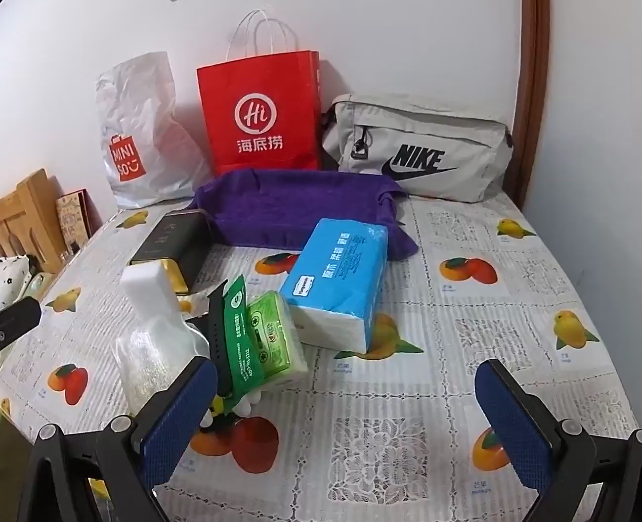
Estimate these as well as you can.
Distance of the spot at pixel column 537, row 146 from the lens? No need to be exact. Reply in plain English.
The depth of the spot at pixel column 537, row 146 is 22 inches.
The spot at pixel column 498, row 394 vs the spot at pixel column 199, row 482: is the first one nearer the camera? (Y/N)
Y
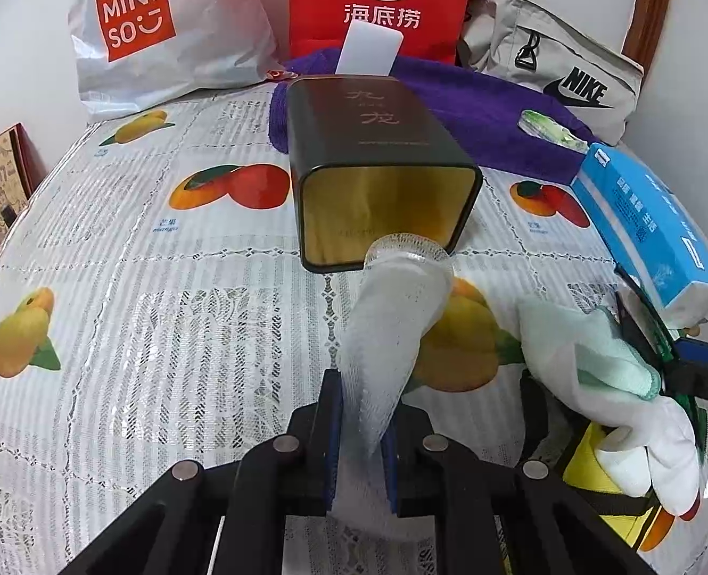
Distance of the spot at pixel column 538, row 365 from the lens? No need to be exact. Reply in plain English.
The depth of the spot at pixel column 538, row 365 is 5 inches.
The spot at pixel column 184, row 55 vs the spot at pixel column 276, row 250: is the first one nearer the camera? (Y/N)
N
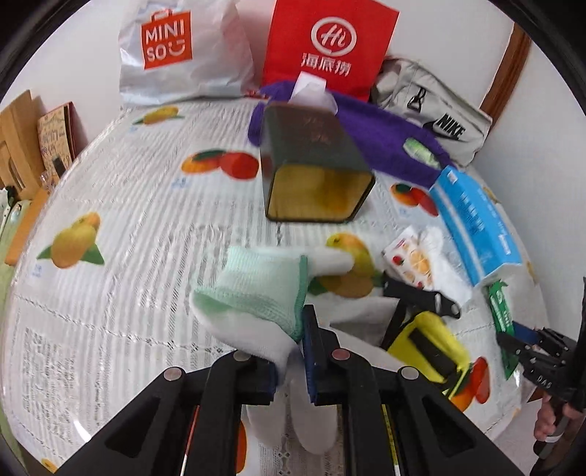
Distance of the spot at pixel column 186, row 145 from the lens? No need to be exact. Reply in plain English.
The depth of the spot at pixel column 186, row 145 is 9 inches.
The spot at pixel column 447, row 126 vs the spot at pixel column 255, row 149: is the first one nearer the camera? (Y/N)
N
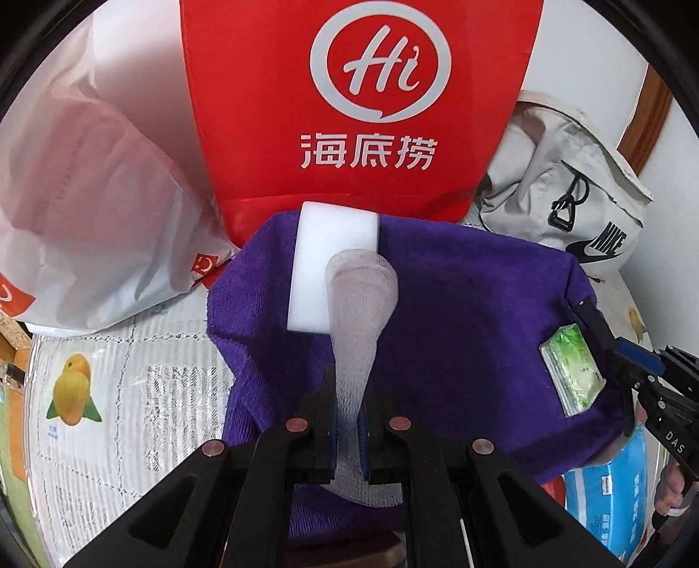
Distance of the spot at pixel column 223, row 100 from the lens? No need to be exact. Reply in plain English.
The depth of the spot at pixel column 223, row 100 is 4 inches.
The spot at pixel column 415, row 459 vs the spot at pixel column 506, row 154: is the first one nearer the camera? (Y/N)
Y
